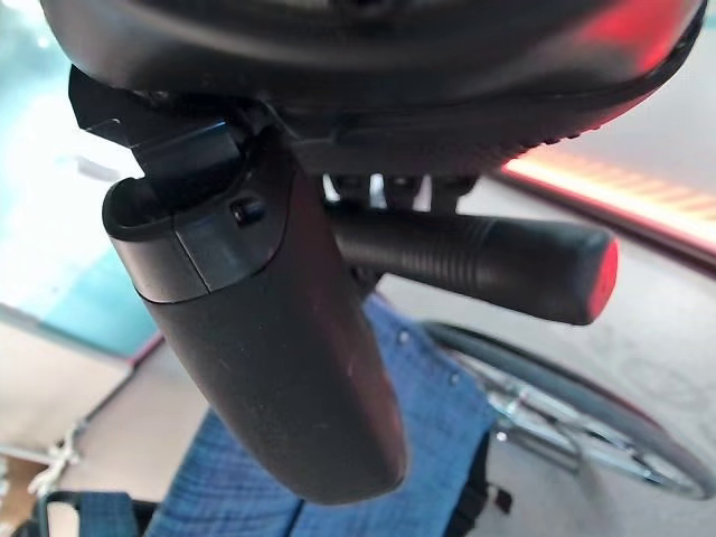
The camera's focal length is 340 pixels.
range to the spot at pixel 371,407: 0.082 m
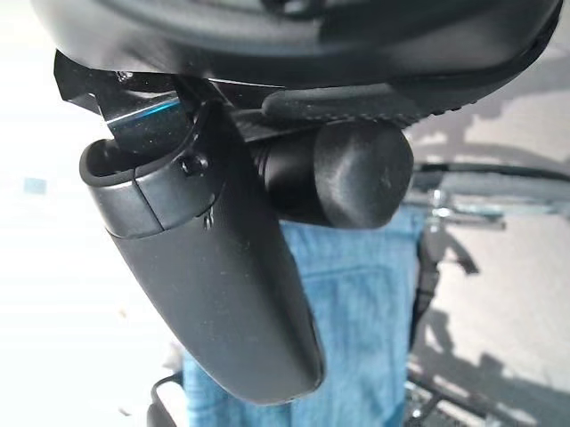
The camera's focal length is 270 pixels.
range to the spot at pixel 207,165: 0.065 m
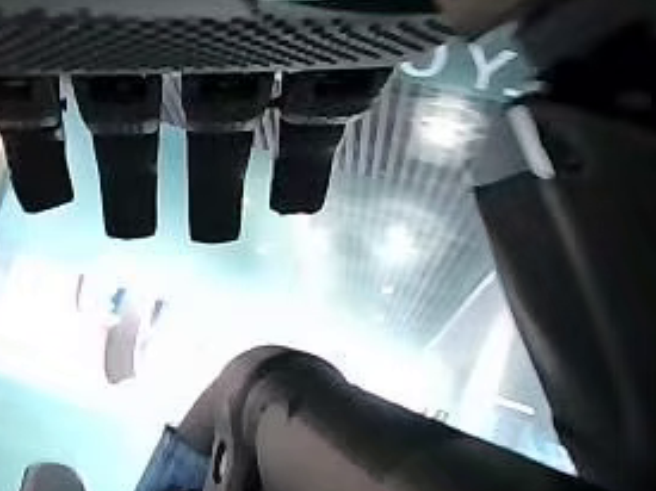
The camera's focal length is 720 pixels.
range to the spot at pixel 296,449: 0.130 m
